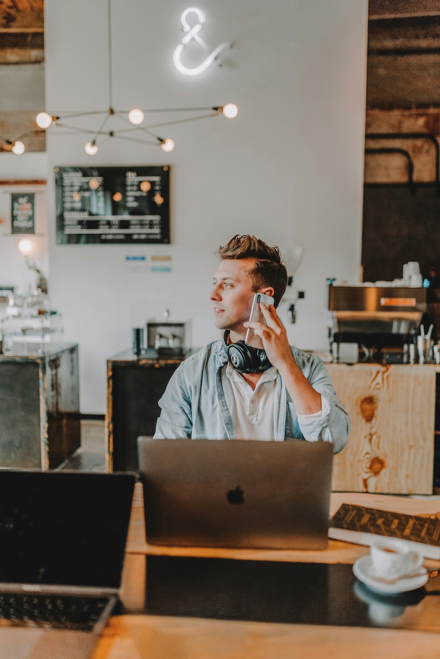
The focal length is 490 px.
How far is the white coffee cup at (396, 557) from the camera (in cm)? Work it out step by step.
Edge pixels: (371, 559), (422, 559)
True size ≈ 9.5 cm
Size in pixels = 422 - 371 = 51 px
Depth = focal length × true size / size in pixels = 490 × 9.5 / 51 = 91.3 cm
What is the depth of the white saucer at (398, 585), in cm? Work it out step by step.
Edge pixels: (352, 565), (426, 583)
True size ≈ 13.7 cm
Size in pixels = √((426 - 352)² + (583 - 565)²) = 76 px
Depth = focal length × true size / size in pixels = 490 × 13.7 / 76 = 88.3 cm
